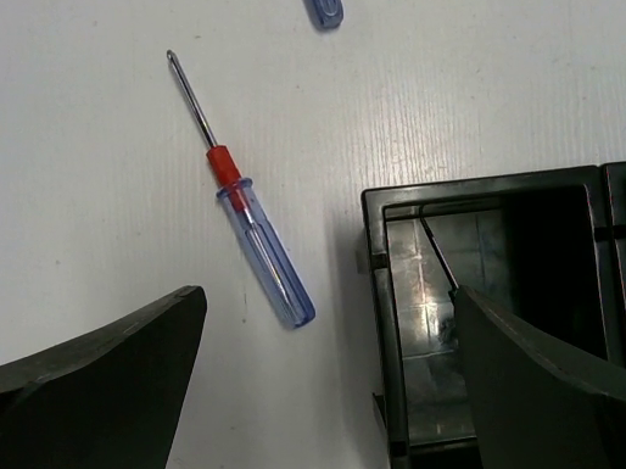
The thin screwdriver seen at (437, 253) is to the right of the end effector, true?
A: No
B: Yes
B
